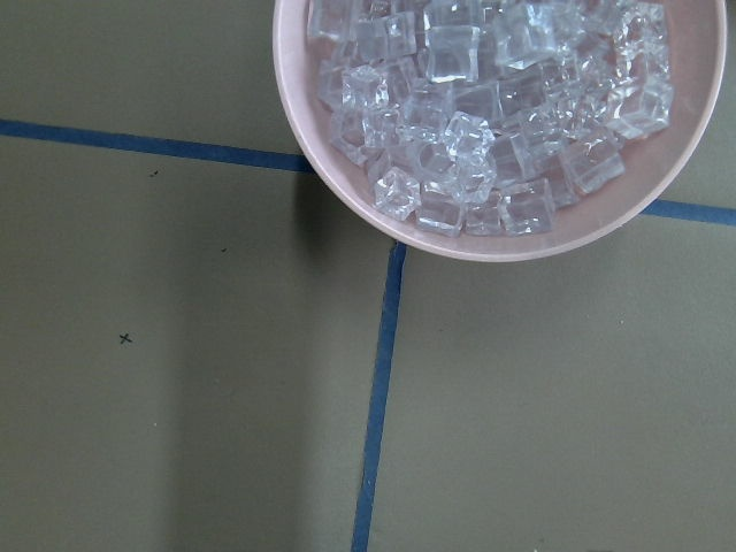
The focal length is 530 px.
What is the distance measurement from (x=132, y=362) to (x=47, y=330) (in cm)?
6.0

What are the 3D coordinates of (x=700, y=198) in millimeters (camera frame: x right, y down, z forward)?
(207, -48, 332)

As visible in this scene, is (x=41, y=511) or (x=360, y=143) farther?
(x=41, y=511)

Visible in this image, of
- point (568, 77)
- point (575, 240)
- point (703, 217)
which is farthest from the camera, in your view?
point (703, 217)

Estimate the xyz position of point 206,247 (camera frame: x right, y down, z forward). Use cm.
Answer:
(-10.4, -1.7, 34.0)

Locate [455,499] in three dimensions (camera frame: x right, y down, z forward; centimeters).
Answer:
(5.6, 14.5, 34.2)

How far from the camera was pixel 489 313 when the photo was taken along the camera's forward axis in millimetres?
337

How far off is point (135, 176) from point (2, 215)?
91mm

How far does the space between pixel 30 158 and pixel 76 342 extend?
122mm

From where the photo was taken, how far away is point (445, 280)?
33.7cm

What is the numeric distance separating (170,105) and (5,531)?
301 mm

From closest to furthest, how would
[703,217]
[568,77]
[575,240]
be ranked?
[575,240], [568,77], [703,217]

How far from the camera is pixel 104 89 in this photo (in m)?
0.339

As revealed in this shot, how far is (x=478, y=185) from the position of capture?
0.905 feet

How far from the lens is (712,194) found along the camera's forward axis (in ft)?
1.089

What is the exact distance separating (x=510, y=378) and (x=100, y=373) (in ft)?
0.866

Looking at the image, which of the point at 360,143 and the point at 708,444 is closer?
the point at 360,143

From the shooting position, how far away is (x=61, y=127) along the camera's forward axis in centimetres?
34.0

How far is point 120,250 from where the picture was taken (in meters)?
0.342

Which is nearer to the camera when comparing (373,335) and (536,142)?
(536,142)

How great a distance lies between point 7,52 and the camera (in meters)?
0.339

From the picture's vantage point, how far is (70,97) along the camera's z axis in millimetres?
339

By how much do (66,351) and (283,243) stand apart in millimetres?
159
